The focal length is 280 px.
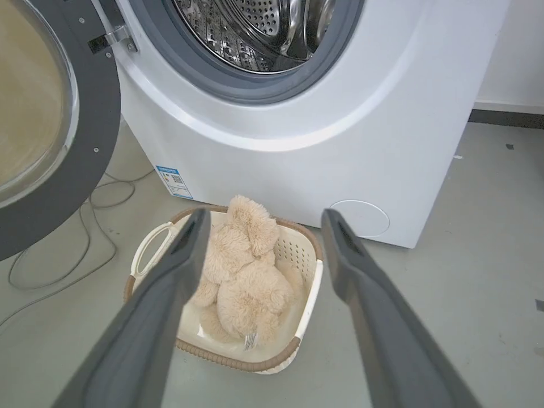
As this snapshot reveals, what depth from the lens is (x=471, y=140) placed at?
0.777 metres

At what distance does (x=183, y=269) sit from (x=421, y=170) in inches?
16.36

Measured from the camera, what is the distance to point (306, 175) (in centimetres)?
50.6

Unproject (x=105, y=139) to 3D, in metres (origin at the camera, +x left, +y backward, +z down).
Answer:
(0.286, -0.462, -0.112)

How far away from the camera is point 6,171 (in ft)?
1.199

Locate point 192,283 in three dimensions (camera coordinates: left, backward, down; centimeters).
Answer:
(2.5, -8.7, 2.5)

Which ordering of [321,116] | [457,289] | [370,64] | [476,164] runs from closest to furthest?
1. [370,64]
2. [321,116]
3. [457,289]
4. [476,164]

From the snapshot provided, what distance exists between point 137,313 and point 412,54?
36.3cm

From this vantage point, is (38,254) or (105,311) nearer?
(105,311)

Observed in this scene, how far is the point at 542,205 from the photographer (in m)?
0.610

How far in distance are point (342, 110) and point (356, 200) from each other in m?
0.172

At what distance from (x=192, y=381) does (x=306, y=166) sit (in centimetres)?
42.3

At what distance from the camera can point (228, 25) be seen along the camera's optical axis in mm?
679

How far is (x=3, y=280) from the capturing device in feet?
2.251

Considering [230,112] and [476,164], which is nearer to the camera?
[230,112]

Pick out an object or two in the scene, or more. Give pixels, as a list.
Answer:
- cable (73, 270)

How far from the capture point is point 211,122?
51.9cm

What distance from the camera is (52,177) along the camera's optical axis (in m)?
0.406
